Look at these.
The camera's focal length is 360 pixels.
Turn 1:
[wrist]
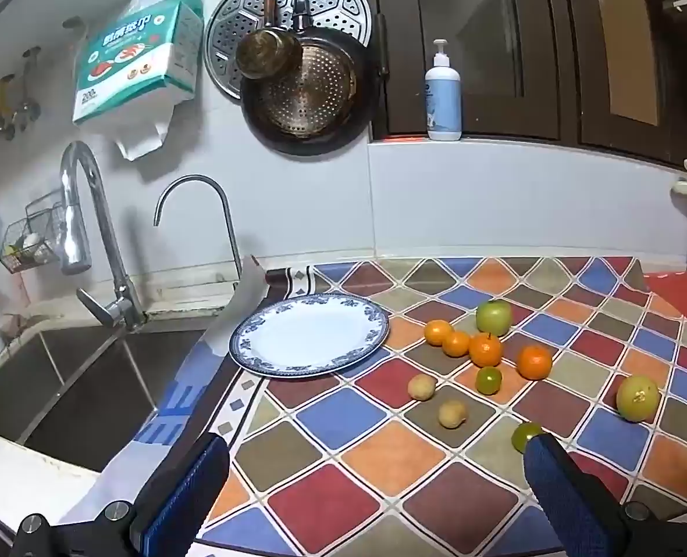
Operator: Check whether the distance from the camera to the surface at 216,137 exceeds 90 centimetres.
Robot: Nope.
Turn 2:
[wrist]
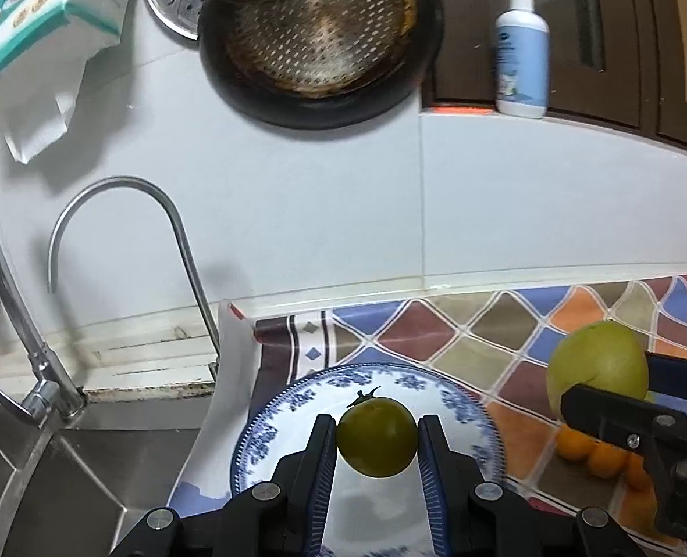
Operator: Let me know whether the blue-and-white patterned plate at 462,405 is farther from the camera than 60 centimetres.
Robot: Nope.
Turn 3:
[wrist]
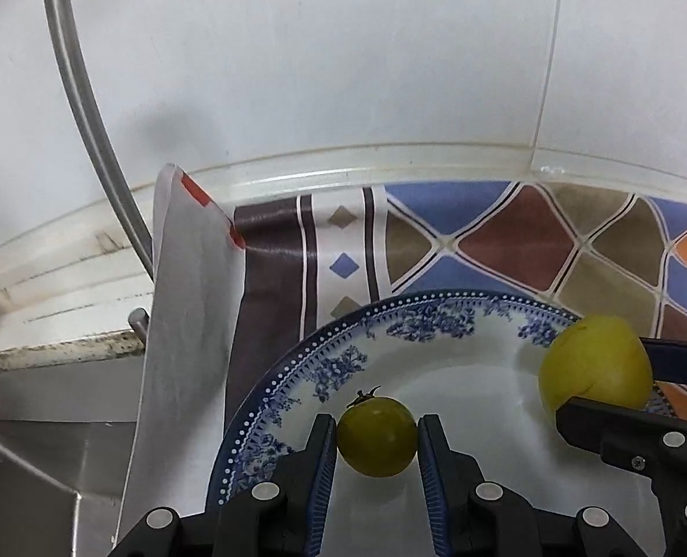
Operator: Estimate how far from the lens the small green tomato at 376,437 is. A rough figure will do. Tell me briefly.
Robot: Approximately 11 centimetres.
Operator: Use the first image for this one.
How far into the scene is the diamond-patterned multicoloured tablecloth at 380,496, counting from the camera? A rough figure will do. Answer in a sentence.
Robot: The depth is 24 centimetres.
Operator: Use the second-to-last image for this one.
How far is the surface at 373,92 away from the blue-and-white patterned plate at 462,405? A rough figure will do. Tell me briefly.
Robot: 29 centimetres
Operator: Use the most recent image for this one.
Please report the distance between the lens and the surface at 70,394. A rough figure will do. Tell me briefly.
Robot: About 19 centimetres from the camera.
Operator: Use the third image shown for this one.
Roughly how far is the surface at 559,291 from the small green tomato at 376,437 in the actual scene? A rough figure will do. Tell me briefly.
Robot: Close to 16 centimetres.
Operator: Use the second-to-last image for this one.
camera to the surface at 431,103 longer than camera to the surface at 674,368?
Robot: Yep.
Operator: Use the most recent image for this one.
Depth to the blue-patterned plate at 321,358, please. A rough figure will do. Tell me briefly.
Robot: About 16 centimetres from the camera.
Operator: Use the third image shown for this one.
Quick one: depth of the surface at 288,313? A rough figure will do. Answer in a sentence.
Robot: Its depth is about 19 centimetres.
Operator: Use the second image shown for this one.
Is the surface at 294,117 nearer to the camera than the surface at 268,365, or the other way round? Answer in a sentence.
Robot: The closer one is the surface at 294,117.
